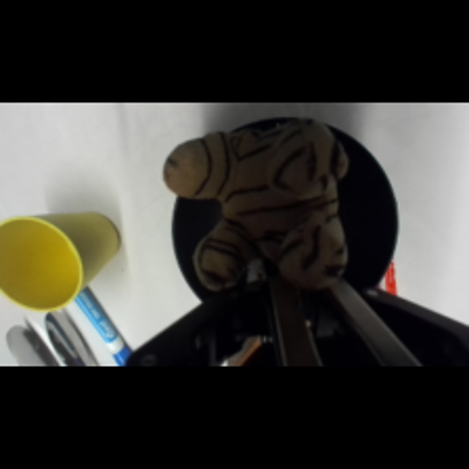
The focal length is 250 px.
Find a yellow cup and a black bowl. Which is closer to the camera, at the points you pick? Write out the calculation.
Yellow cup: at (47, 260), depth ≈ 24.4 cm
Black bowl: at (369, 208), depth ≈ 20.5 cm
Compare the depths: 20.5 < 24.4
Closer: black bowl
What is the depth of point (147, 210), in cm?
26.0
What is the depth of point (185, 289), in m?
0.280
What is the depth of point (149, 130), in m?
0.241
